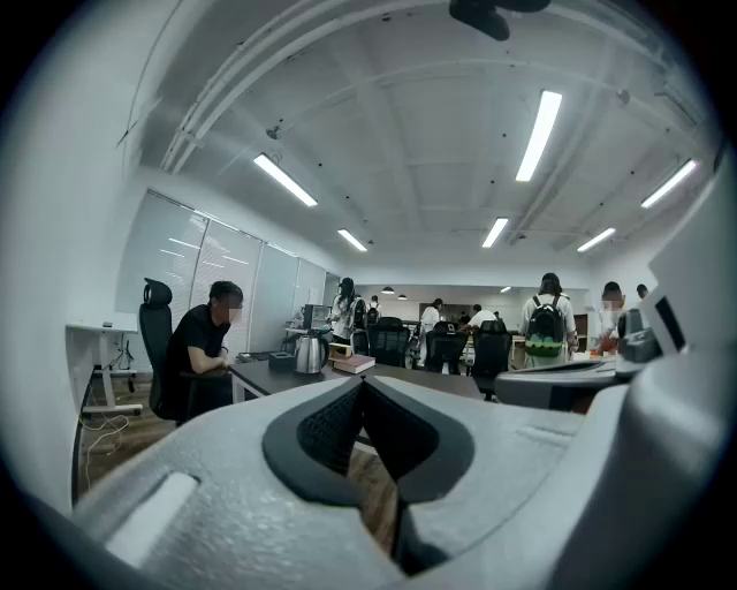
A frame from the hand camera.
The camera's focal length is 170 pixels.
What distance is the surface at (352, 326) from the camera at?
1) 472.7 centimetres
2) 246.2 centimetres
2
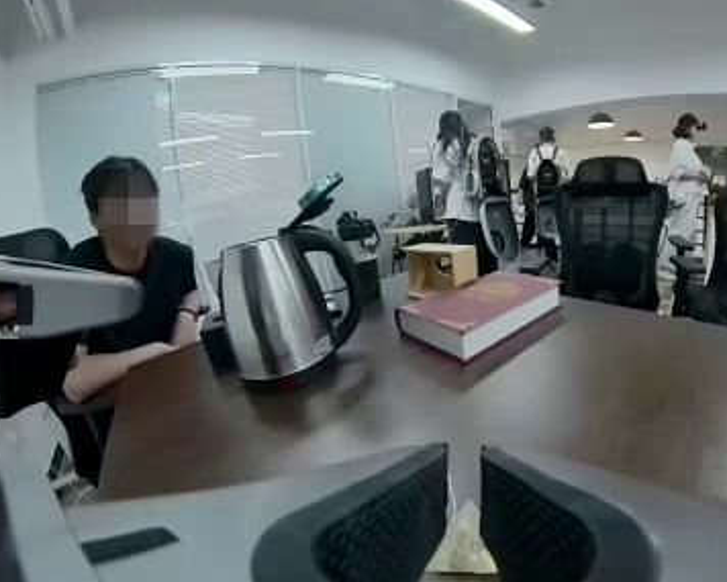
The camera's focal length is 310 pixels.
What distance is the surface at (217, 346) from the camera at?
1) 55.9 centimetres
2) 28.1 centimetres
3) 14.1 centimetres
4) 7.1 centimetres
1
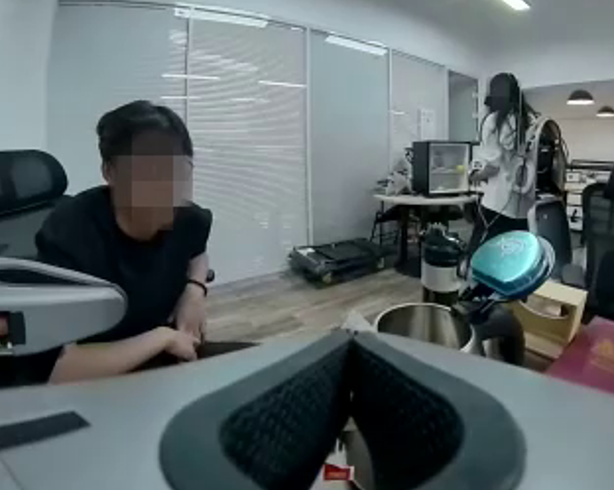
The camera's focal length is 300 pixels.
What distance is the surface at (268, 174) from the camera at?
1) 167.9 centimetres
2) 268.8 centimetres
2
